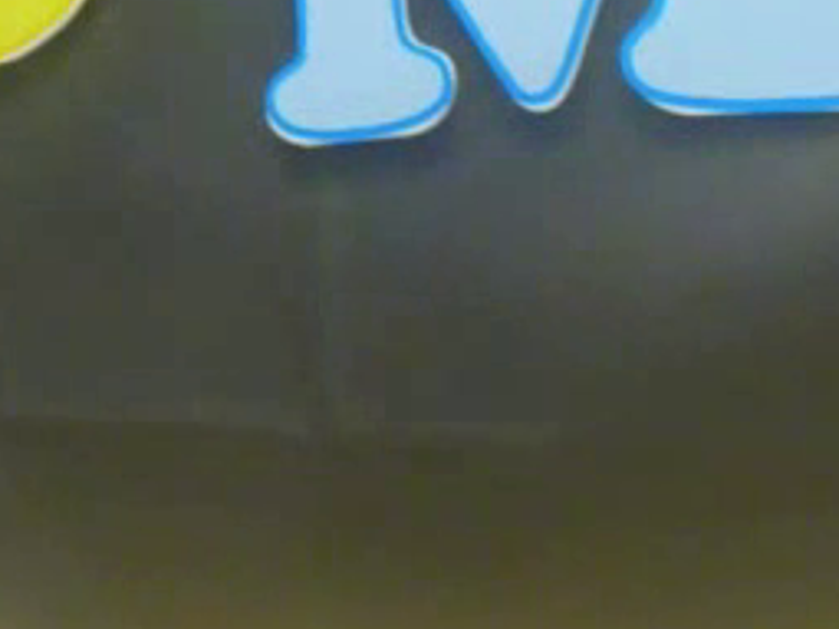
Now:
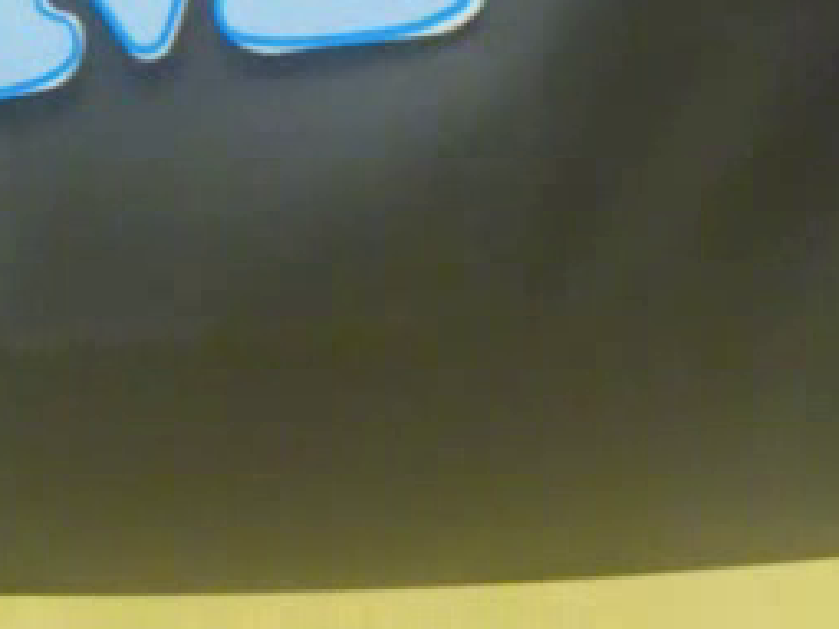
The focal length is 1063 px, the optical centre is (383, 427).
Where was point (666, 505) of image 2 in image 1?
out of view
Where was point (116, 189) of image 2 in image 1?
[480, 255]
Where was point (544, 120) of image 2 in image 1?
out of view
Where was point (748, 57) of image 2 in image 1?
out of view
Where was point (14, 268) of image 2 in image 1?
[357, 335]
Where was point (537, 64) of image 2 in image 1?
out of view
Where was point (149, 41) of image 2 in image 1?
[539, 88]
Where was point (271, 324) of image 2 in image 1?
[660, 423]
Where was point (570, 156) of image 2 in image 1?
out of view
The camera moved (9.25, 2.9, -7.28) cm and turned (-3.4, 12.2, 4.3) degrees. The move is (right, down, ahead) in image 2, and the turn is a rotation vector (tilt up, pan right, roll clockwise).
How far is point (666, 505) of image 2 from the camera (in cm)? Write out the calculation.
Match in image 1: out of view, so can't triangulate
Depth by eye ≈ 64.0 cm
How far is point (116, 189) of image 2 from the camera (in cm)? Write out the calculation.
Match in image 1: (480, 255)
Lens distortion: too large to triangulate
Depth by eye ≈ 62.7 cm
